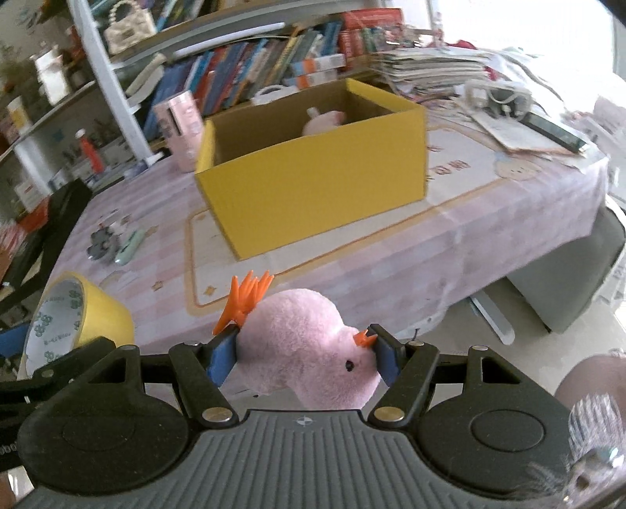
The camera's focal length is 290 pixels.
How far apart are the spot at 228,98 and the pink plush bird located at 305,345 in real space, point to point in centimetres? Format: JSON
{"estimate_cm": 82.0}

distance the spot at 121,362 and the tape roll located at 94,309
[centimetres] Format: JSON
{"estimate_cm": 7.8}

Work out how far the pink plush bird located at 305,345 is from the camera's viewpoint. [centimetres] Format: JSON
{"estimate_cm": 11.1}

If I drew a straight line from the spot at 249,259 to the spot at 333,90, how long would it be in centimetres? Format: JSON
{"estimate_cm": 30.4}

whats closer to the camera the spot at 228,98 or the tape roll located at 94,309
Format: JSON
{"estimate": "tape roll located at 94,309"}

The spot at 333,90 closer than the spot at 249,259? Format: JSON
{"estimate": false}

